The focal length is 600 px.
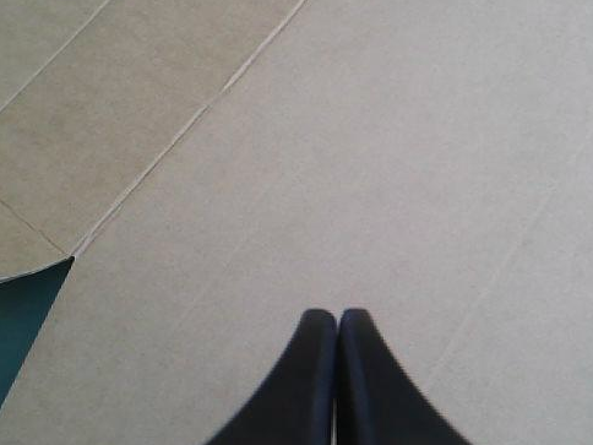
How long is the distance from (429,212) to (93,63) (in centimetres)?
21.3

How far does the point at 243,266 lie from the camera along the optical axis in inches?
12.68

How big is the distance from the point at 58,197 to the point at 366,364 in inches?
11.14

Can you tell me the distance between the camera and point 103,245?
330 millimetres

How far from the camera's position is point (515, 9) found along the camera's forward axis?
35.3 centimetres

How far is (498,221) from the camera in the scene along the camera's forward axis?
319 mm

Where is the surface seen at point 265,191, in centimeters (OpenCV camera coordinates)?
(-1.7, -1.7, 33.2)

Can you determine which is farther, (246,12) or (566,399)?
(246,12)

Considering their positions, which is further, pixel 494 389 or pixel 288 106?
pixel 288 106

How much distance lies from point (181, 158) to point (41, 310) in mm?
106

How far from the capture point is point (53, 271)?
328mm

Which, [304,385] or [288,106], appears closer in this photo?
[304,385]

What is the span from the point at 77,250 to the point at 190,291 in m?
0.065

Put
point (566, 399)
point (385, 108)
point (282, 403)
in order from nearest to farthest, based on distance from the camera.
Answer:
point (282, 403), point (566, 399), point (385, 108)

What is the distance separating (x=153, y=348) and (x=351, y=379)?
0.782 ft

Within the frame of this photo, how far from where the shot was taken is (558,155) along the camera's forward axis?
327mm

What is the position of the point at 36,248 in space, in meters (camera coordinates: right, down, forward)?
(-0.137, 0.013, 0.331)

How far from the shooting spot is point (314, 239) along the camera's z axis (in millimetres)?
323

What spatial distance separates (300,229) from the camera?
1.067 feet

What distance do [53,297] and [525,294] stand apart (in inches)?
9.57

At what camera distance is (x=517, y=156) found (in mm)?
328

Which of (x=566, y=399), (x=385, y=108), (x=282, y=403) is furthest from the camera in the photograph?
(x=385, y=108)

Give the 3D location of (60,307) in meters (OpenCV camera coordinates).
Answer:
(-0.121, 0.043, 0.323)
